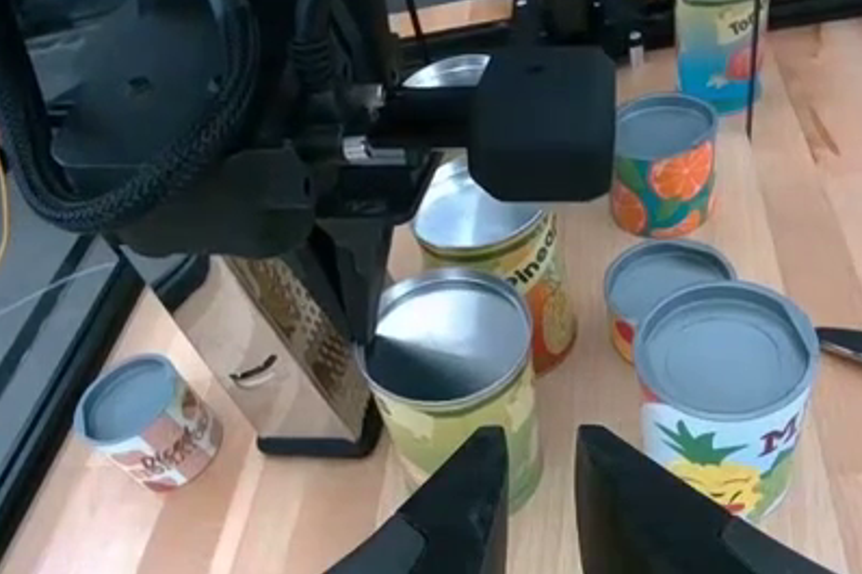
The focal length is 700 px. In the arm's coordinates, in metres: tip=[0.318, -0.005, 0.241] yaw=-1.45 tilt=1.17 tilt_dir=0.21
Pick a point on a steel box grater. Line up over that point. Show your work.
Steel box grater: at (276, 356)
Going straight down, the gripper lands: below the image
Offset right in the image ≈ -0.142 m
Offset up in the image ≈ 0.185 m
Image right, in the arm's axes = (cos(yaw), sin(yaw)) = (cos(-1.45), sin(-1.45)) = (0.121, -0.993)
Image up, in the arm's axes = (-sin(yaw), cos(yaw)) = (0.993, 0.121)
Move = offset right * image right + offset up * image up = -0.142 * (0.121, -0.993) + 0.185 * (0.993, 0.121) = (0.167, 0.163) m
Goal = tip + move = (0.318, -0.005) + (0.167, 0.163) = (0.485, 0.158) m
Distance to move = sqrt(0.167^2 + 0.163^2) = 0.233 m
Lined up to begin with (within 0.02 m)? 0.233 >= 0.02, so no
